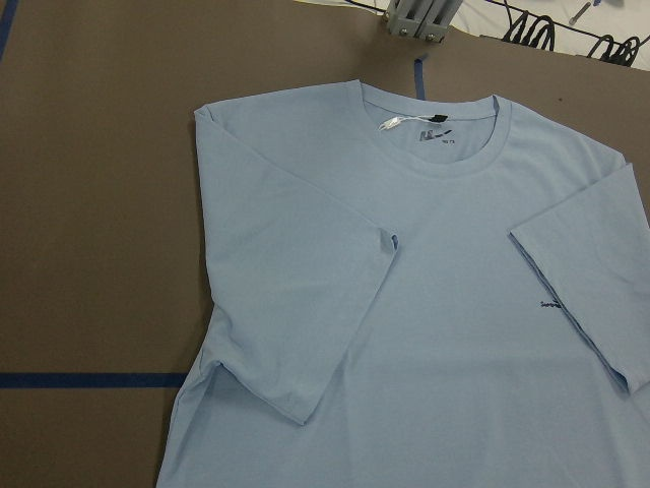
**Question:** The spot at pixel (3,265): less than 70 centimeters from camera?
Options: No | Yes
**Answer:** Yes

**Question:** Which is the more faraway one, the spot at pixel (529,74) or the spot at pixel (130,220)?
Options: the spot at pixel (529,74) | the spot at pixel (130,220)
**Answer:** the spot at pixel (529,74)

**Question:** From where this photo was taken, how far away is the spot at pixel (213,189)?
Options: 25.7 centimeters | 40.0 centimeters | 62.2 centimeters | 16.5 centimeters
**Answer:** 40.0 centimeters

**Question:** Which has the larger distance to the camera, the spot at pixel (399,62) or the spot at pixel (356,257)?
Options: the spot at pixel (399,62) | the spot at pixel (356,257)
**Answer:** the spot at pixel (399,62)

**Question:** From where this photo was taken, how far away is the spot at pixel (423,172)?
Options: 46.7 centimeters | 74.8 centimeters
**Answer:** 46.7 centimeters

**Question:** what is distance between the spot at pixel (356,257) and the spot at pixel (399,62)
Options: 42.9 centimeters | 75.7 centimeters | 24.4 centimeters
**Answer:** 24.4 centimeters

